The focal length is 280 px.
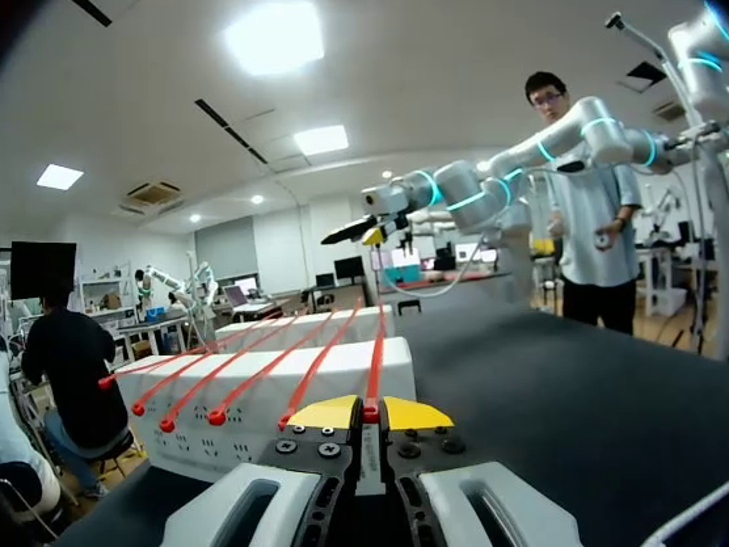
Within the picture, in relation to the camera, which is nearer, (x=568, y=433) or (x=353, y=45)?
(x=568, y=433)

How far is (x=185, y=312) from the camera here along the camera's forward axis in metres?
2.680

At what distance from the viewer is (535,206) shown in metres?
4.224

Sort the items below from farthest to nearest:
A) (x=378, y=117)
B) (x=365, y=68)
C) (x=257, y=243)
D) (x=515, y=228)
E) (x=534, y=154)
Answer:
(x=257, y=243), (x=378, y=117), (x=515, y=228), (x=365, y=68), (x=534, y=154)

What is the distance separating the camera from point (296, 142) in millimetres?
3054

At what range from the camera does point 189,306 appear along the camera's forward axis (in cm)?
243.0

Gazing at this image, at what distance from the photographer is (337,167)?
3.860 m

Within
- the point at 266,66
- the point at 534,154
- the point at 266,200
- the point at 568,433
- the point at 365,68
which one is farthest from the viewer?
the point at 266,200

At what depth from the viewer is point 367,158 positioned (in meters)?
3.825

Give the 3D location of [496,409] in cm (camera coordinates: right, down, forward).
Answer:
(14.1, 14.7, 24.9)

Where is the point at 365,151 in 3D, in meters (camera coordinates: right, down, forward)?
(-0.001, -1.740, 3.700)

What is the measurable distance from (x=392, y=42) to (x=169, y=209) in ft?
13.682

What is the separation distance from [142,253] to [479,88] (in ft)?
18.466

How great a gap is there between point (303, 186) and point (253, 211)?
4.259ft

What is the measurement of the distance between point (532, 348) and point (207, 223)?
5.773 meters

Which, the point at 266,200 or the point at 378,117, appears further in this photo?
the point at 266,200

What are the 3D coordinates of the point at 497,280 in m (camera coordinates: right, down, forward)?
(0.941, 0.044, 1.811)

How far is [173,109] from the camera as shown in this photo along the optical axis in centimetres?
171.2

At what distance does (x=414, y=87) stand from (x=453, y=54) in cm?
58.3

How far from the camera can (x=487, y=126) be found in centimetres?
315.9

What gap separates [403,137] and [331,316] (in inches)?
141.48

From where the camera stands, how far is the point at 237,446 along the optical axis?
0.164 m

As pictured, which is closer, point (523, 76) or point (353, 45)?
point (353, 45)
